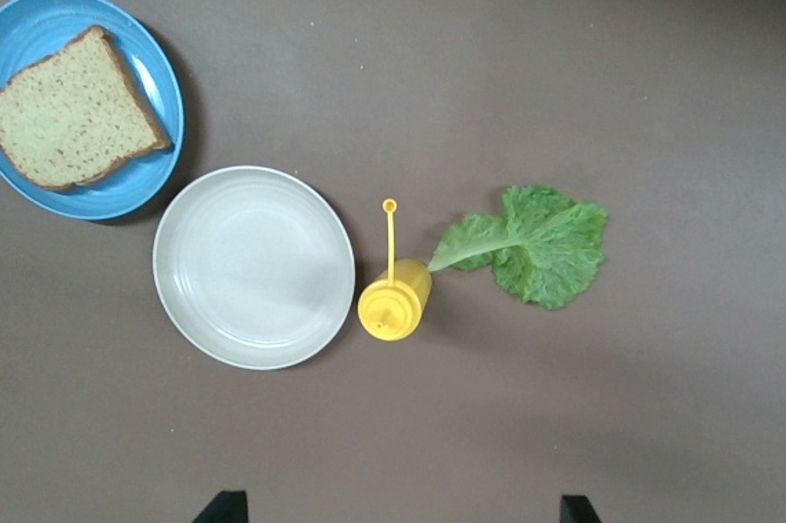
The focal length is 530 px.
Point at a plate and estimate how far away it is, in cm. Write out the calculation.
Position in the image: (252, 252)
Endpoints: (253, 167), (253, 368)
Span in pixels = 368 - 167 = 201 px
True span: about 19.7 cm
Distance = focal length * true span / span in pixels = 530 * 19.7 / 201 = 51.9 cm
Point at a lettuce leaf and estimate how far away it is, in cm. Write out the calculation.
Position in the image: (540, 248)
Endpoints: (461, 219), (598, 265)
Span in pixels = sqrt((598 - 461)^2 + (265 - 219)^2) = 145 px
True span: about 14.0 cm
Distance = focal length * true span / span in pixels = 530 * 14.0 / 145 = 51.2 cm
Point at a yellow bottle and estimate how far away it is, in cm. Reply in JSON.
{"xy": [393, 300], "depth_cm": 38.8}
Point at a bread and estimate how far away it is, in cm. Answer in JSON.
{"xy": [77, 117], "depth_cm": 48.8}
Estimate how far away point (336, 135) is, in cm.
51.0
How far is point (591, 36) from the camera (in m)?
0.484
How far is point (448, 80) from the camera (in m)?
0.496
